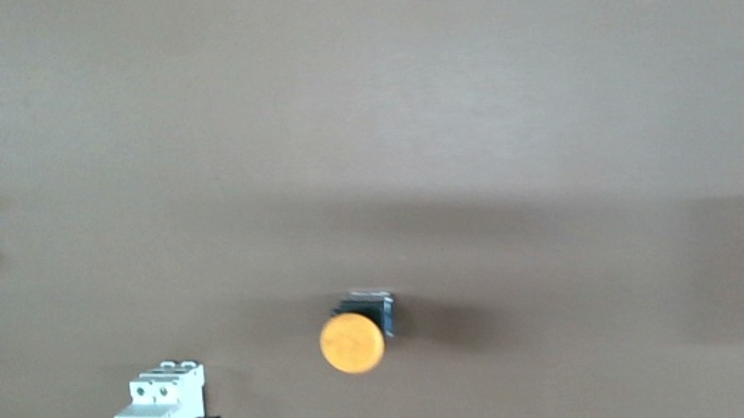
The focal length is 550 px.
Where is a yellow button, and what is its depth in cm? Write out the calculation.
Pixel: (353, 343)
Endpoints: (321, 333), (382, 353)
Apparent size = sqrt((382 - 321)^2 + (353 - 333)^2) = 64 px
Real size: about 4.1 cm
Distance = focal length * real size / apparent size = 550 * 4.1 / 64 = 35.2 cm
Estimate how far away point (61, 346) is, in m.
0.445
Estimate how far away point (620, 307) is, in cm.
41.8
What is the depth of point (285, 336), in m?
0.435
